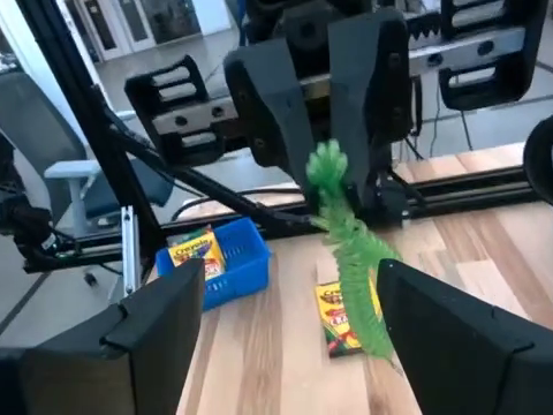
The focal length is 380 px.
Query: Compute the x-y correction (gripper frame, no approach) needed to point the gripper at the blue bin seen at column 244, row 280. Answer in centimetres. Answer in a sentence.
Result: In gripper coordinates, pointing the fingers straight at the blue bin seen at column 244, row 280 calls for a shift of 2.7 centimetres to the left and 21.2 centimetres down.
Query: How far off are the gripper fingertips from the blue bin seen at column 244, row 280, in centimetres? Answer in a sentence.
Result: The Euclidean distance from the gripper fingertips to the blue bin seen at column 244, row 280 is 40.6 centimetres.
